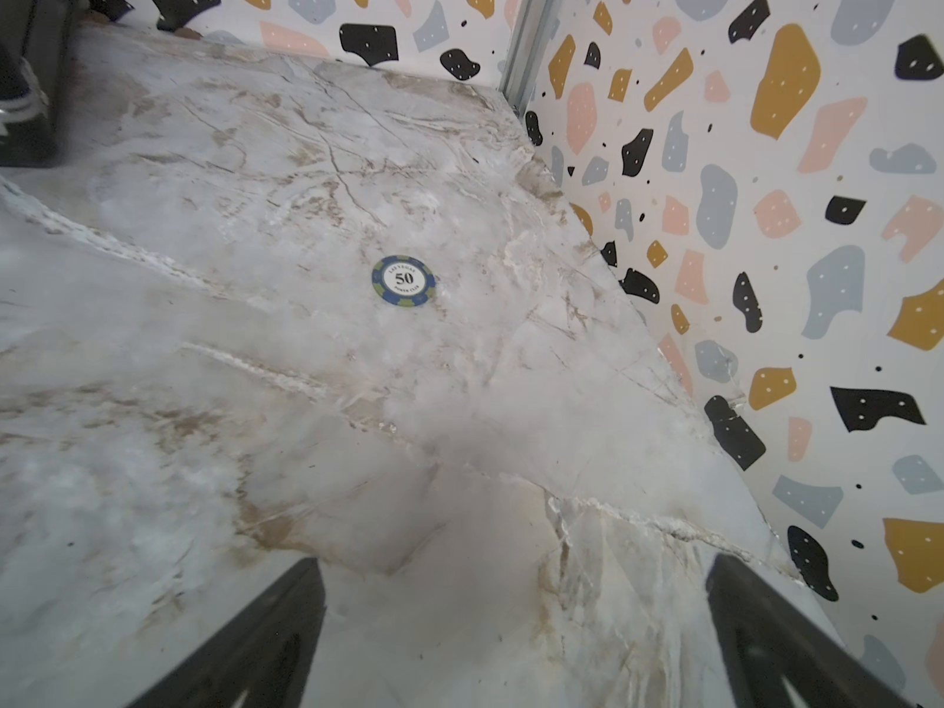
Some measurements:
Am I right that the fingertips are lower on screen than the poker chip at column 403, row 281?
Yes.
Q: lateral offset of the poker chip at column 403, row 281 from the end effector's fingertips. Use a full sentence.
Relative to the jaws, the side-to-side position of the poker chip at column 403, row 281 is 7.8 centimeters left.
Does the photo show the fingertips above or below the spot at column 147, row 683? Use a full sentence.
In the photo, the fingertips are above the spot at column 147, row 683.
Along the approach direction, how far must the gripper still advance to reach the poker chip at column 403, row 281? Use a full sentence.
Looking down the gripper's axis, the fingertips are behind the poker chip at column 403, row 281 by 19.0 centimeters.
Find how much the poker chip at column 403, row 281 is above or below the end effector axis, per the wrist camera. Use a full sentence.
According to the wrist camera, the poker chip at column 403, row 281 sits relative to the claw's center line at 1.0 centimeters up.
